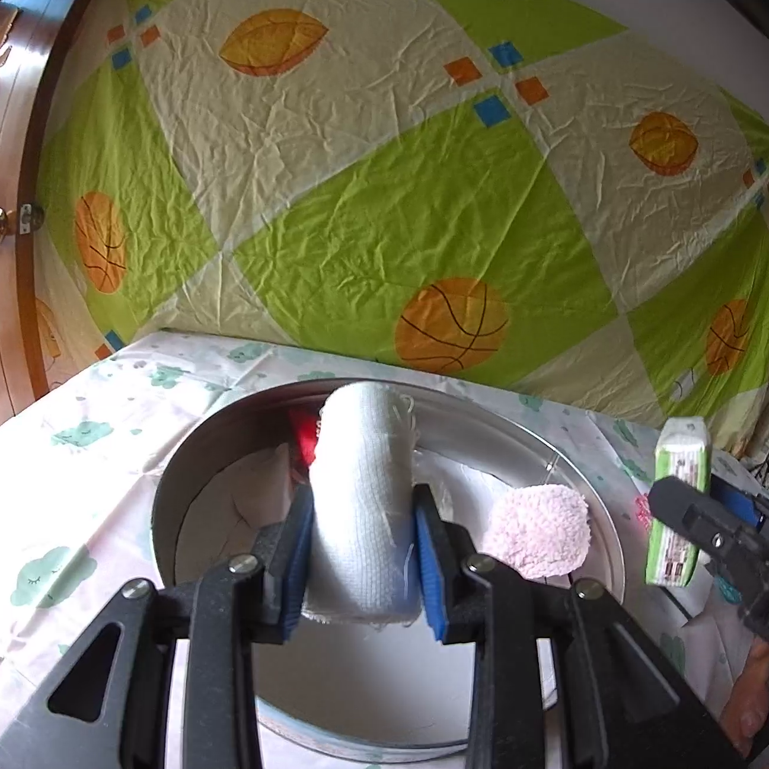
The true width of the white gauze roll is three centimetres.
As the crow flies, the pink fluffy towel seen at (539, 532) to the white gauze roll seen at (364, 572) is fifteen centimetres.
